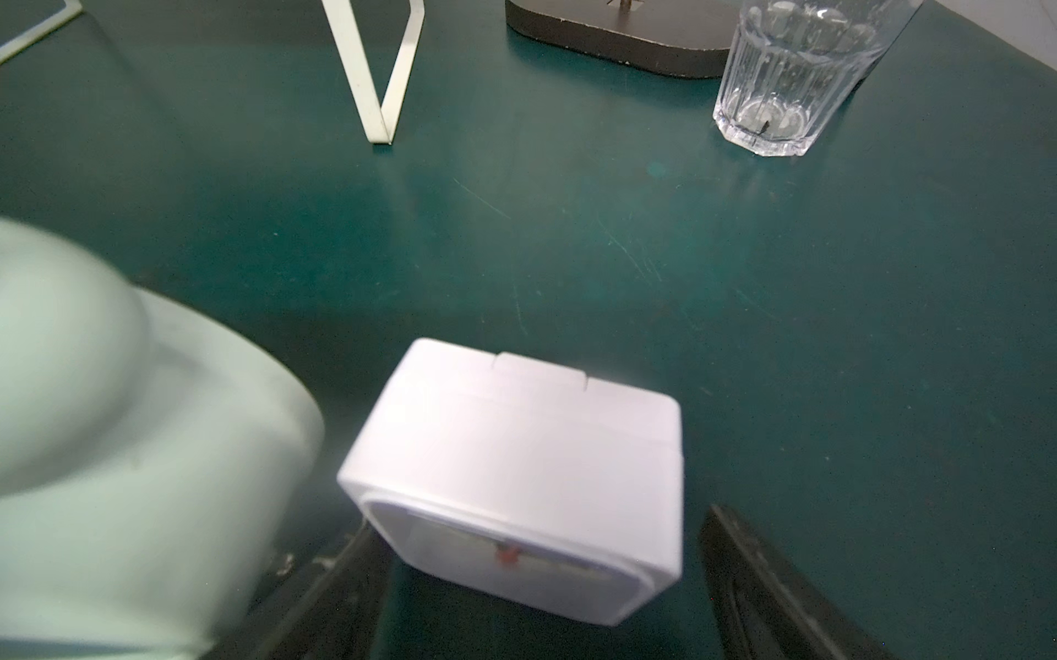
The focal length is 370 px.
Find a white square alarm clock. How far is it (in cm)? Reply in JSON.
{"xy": [512, 471], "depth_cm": 7.0}
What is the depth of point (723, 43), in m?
0.28
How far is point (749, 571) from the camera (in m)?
0.08
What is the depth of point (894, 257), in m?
0.19
